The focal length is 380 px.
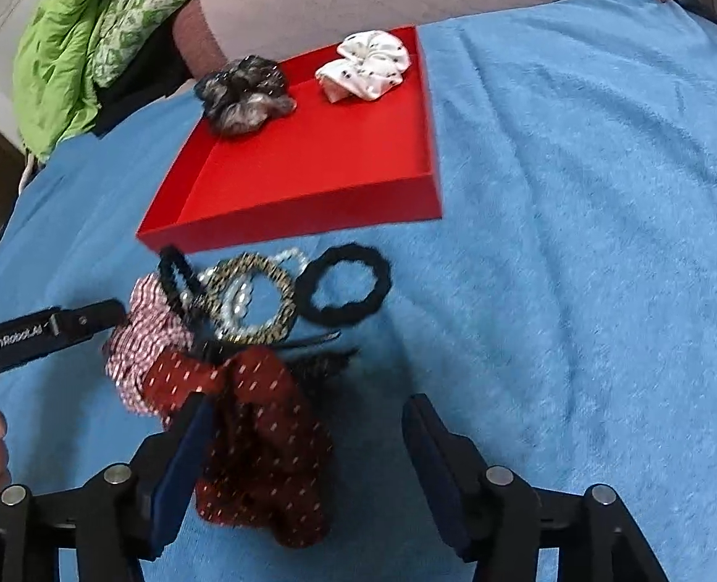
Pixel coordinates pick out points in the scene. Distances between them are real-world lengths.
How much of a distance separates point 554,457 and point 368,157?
8.96 inches

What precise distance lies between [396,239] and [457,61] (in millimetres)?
224

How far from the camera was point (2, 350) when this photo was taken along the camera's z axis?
0.120 metres

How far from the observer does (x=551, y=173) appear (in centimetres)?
21.0

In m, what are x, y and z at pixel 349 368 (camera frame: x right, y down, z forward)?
(-0.004, 0.039, 0.186)

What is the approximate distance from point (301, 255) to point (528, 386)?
0.155m

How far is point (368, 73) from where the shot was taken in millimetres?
291

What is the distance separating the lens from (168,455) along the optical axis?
7.6cm

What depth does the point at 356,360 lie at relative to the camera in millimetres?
188

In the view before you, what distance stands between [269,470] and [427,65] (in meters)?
0.363

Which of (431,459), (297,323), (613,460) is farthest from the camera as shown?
(297,323)

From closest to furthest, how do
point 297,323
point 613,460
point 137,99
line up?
point 613,460, point 297,323, point 137,99

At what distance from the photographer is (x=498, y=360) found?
16.5 centimetres

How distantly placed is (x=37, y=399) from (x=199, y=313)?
224 millimetres

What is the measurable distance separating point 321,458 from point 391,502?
0.126 feet

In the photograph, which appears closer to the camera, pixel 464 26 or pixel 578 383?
pixel 578 383

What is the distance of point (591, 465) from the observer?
123 millimetres

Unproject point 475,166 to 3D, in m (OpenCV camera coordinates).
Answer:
(0.079, -0.082, 0.234)

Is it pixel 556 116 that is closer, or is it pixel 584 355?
pixel 584 355

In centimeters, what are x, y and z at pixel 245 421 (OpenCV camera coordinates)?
(-4.0, 4.7, 12.7)

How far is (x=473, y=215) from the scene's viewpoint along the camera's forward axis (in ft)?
0.703

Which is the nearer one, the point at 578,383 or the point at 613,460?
the point at 613,460

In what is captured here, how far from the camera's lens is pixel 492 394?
0.157m
